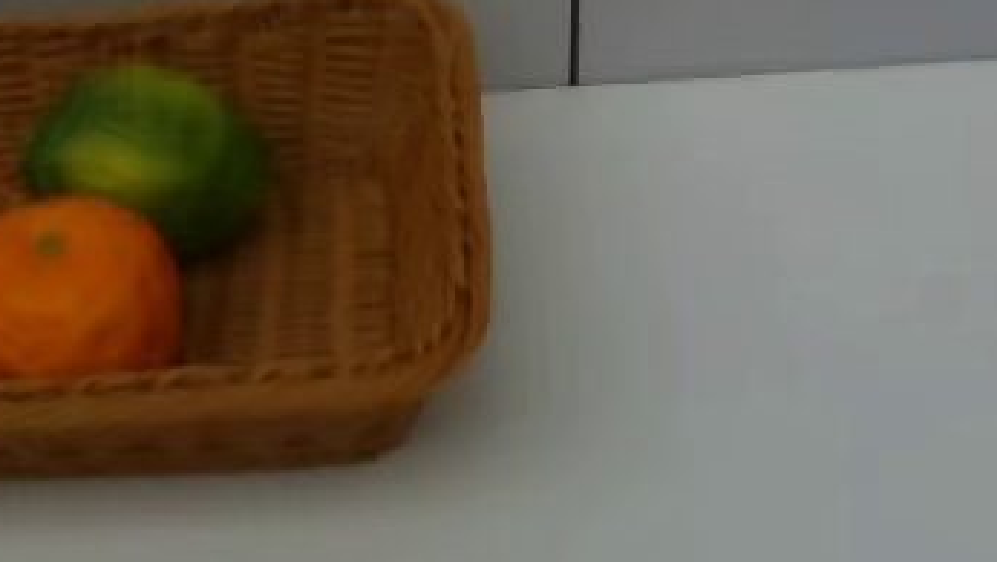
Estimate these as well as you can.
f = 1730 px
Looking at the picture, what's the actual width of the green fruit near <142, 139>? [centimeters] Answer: 5.0 cm.
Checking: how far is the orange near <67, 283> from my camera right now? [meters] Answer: 0.532 m.
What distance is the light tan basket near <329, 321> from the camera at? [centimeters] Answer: 58.9 cm.
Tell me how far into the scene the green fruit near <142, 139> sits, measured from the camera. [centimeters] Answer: 57.1 cm.
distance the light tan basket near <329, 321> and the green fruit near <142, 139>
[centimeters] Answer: 8.6 cm.
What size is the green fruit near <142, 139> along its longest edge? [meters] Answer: 0.077 m.
